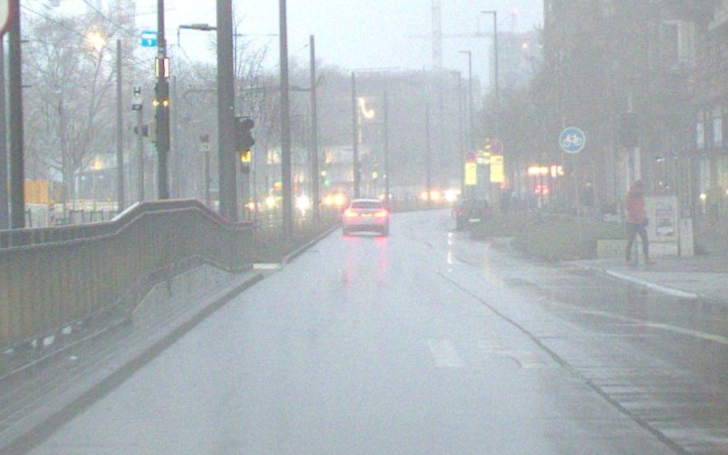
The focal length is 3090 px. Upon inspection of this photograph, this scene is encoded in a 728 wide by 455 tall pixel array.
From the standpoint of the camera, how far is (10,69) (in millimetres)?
23642

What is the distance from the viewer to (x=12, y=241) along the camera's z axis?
2119 centimetres

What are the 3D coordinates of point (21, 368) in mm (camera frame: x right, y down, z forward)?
(-2346, 958, 21174)

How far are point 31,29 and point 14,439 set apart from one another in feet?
22.5

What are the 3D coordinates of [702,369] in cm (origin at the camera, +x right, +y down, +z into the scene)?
(486, 203, 4426)

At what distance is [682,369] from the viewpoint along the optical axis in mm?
44349

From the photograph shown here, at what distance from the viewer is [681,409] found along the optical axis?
4609cm

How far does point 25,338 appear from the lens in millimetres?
21869

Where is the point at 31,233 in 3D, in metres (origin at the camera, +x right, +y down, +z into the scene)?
(-2.41, 0.04, 22.51)

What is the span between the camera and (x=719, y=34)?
150ft

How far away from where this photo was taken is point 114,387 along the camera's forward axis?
2207 cm

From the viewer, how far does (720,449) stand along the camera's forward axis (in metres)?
45.8

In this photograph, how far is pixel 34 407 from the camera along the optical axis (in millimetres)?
19813
